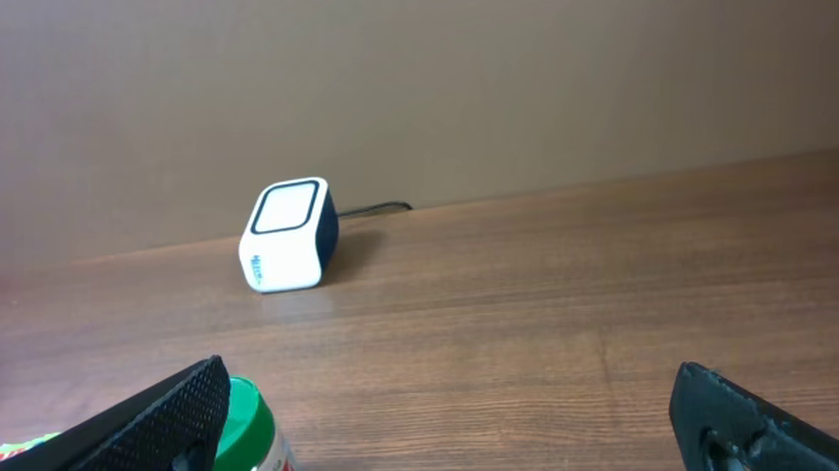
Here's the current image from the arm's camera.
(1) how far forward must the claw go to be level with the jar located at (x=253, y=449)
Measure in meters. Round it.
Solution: 0.09
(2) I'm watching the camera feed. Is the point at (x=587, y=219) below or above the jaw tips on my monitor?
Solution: above
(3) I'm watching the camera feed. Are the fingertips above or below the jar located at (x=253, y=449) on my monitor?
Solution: above
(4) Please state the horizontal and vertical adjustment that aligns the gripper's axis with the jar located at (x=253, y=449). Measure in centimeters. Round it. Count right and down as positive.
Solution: (-10, 13)
